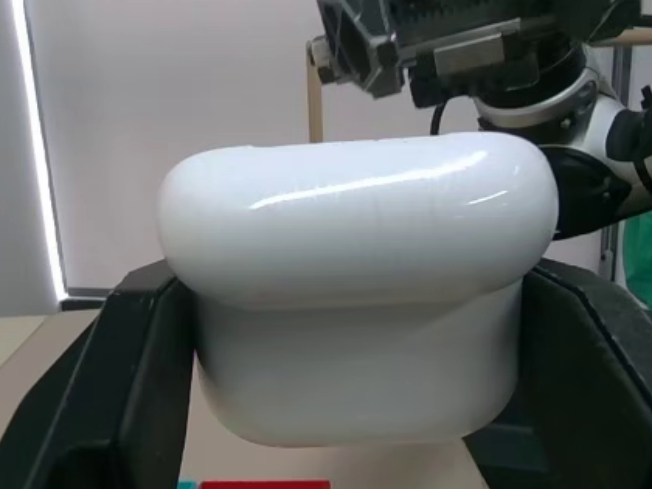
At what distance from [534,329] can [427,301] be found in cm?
1.6

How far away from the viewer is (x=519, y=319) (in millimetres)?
92

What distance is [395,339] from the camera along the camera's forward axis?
9.0cm

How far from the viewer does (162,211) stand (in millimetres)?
79

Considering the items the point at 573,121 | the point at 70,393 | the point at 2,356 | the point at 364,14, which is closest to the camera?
the point at 70,393

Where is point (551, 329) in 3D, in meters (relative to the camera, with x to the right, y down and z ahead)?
(0.030, 0.012, 0.084)

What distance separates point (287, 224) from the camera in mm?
76

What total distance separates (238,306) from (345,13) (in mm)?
93

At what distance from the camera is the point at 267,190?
0.076m

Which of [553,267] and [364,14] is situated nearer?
[553,267]

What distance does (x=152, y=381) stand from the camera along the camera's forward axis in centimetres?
7.0

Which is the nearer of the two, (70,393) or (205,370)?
(70,393)

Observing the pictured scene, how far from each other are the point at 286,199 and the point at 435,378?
0.120 ft

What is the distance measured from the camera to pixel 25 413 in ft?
0.205

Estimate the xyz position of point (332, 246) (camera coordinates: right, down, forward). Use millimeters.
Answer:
(1, 0, 76)

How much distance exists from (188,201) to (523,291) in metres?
0.050

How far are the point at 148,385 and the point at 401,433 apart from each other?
1.72 inches

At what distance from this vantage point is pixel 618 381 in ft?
0.217

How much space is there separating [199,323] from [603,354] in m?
0.054

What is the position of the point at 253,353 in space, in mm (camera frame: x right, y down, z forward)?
(-11, 16, 90)

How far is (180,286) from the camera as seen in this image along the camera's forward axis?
0.088 meters

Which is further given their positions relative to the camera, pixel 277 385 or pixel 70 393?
pixel 277 385

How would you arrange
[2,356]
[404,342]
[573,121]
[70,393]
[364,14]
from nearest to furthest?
[70,393] → [404,342] → [364,14] → [573,121] → [2,356]
